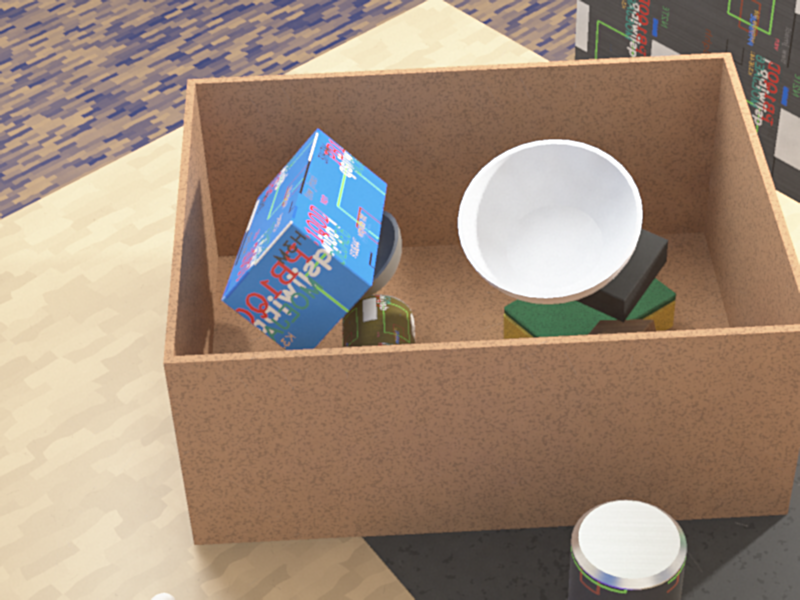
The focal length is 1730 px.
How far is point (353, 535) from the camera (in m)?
1.159
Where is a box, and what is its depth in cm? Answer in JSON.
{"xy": [308, 246], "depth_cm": 106.4}
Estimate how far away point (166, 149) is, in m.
1.490
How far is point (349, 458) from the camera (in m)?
1.108
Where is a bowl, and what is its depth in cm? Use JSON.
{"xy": [550, 221], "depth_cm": 118.7}
